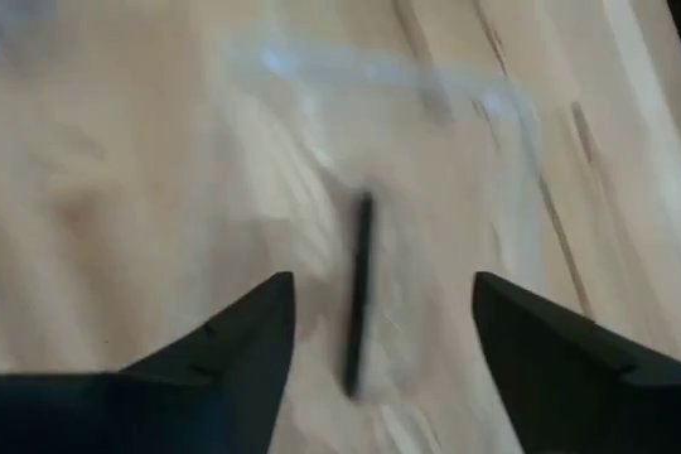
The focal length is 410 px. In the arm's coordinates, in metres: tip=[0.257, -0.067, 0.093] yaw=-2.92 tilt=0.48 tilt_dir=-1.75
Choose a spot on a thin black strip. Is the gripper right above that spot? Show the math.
Thin black strip: at (355, 291)
Going straight down, the gripper lands at: (329, 276)
Error right in the picture ≈ 0.013 m
Error up in the picture ≈ -0.007 m
Picture right, in the arm's axes = (cos(yaw), sin(yaw)) = (cos(-2.92), sin(-2.92)) = (-0.976, -0.220)
Picture up, in the arm's axes = (-sin(yaw), cos(yaw)) = (0.220, -0.976)
Move = error right × picture right + error up × picture up = 0.013 × (-0.976, -0.220) + (-0.007) × (0.220, -0.976) = (-0.014, 0.004) m
New position = tip + move = (0.257, -0.067) + (-0.014, 0.004) = (0.243, -0.063) m
Distance to move = √((-0.014)² + 0.004²) = 0.015 m
Lined up (within 0.02 m)? 0.015 < 0.02, so yes
